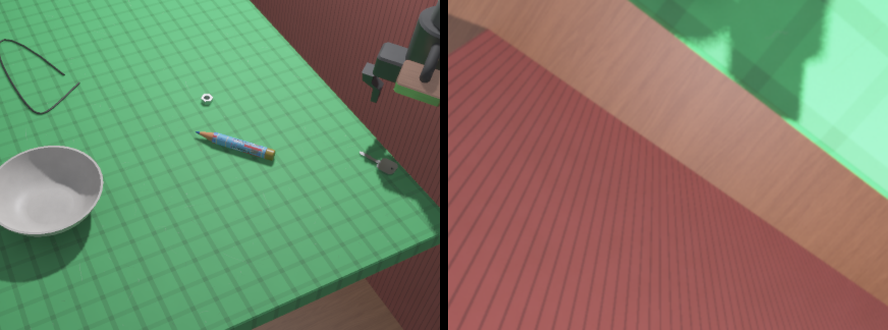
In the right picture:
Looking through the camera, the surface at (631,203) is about 0.836m away.
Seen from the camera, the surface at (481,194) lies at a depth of 0.615m.
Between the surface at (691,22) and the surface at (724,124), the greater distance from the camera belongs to the surface at (724,124).
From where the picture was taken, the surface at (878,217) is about 1.188m away.
